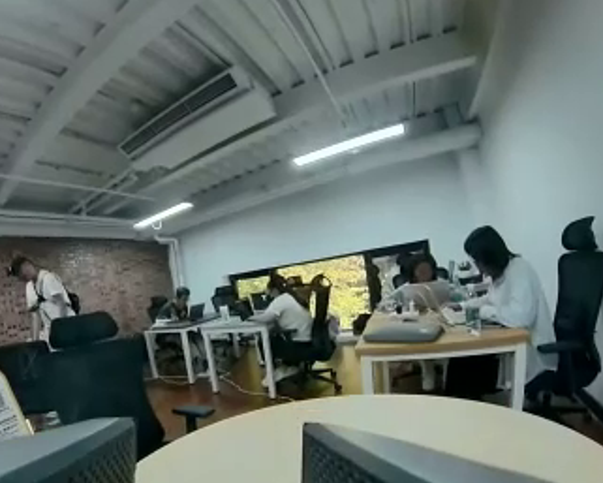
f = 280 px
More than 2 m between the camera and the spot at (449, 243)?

Yes.

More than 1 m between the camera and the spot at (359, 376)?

Yes.

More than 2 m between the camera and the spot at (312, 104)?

Yes.

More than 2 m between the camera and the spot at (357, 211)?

Yes.

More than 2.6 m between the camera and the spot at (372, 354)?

No.

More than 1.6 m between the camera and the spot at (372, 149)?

Yes.

